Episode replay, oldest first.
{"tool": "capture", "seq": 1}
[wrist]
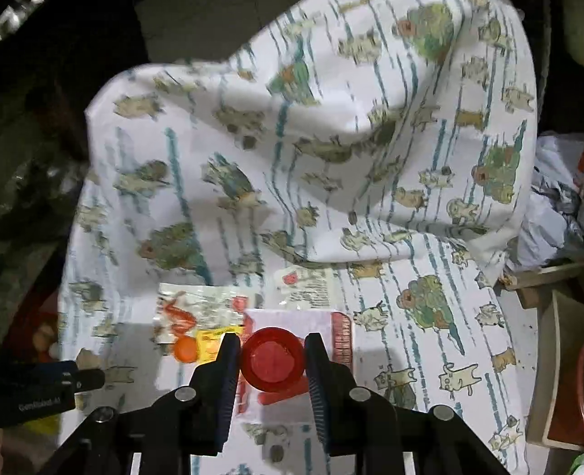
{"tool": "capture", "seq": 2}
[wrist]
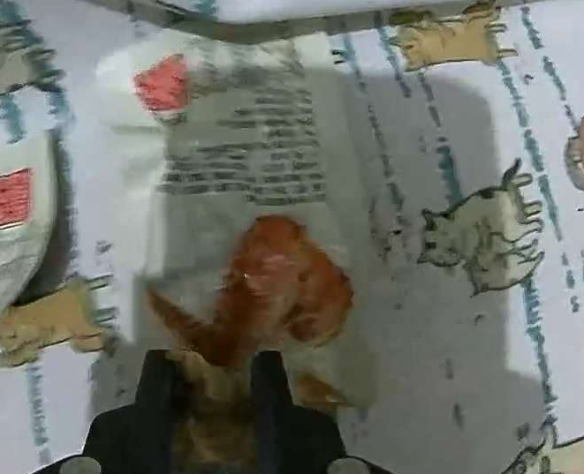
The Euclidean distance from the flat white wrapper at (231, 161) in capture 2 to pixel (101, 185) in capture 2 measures 1.7 in.
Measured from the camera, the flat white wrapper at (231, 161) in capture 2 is 5.8 in away.
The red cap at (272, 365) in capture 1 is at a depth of 4.5 in.
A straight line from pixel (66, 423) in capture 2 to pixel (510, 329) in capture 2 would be 5.2 in long.
